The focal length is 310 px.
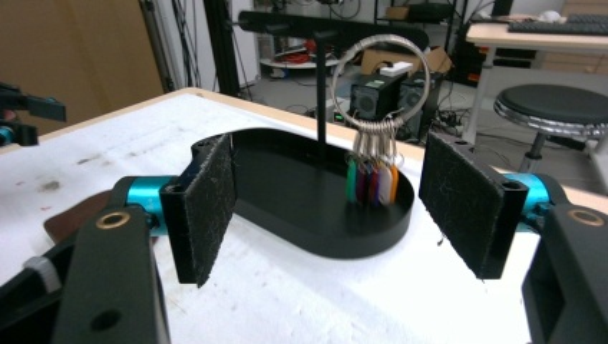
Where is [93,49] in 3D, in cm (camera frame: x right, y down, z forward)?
(-110.8, -64.5, 163.3)

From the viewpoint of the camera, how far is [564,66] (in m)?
1.913

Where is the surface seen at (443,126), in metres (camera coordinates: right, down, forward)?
(0.878, -0.280, 1.950)

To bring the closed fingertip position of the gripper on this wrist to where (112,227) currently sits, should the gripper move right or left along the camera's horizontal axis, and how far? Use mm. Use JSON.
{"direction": "left", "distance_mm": 50}

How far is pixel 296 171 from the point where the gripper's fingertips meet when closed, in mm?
320

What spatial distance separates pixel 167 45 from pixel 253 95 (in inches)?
31.50

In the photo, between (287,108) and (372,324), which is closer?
(372,324)

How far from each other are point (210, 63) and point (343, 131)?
5.390 feet

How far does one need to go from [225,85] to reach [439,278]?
1.434 m

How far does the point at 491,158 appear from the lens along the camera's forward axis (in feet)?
5.387

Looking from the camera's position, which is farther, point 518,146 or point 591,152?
point 518,146

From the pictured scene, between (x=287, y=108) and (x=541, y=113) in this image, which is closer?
(x=541, y=113)

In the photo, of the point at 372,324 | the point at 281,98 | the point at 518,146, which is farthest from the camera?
the point at 281,98

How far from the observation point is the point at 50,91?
1.571 meters

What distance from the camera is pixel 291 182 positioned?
1.342 feet

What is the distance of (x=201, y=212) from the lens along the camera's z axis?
0.081m

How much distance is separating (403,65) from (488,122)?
702mm

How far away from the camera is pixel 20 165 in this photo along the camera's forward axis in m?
0.478

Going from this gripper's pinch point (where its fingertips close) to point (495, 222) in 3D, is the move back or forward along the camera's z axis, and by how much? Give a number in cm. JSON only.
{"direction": "back", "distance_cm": 3.9}

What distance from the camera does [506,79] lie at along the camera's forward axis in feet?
5.071

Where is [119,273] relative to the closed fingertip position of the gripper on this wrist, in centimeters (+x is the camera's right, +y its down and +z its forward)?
(-4.1, 1.1, -5.8)

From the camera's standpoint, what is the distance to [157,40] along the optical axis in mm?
1852

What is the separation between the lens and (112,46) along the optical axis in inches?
66.40

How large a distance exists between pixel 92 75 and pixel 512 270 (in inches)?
79.26

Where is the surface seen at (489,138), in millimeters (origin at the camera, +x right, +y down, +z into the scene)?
(1091, -195, 1820)

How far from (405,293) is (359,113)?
150.7 centimetres

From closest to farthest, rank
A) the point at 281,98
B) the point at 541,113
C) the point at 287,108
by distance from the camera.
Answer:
1. the point at 541,113
2. the point at 287,108
3. the point at 281,98
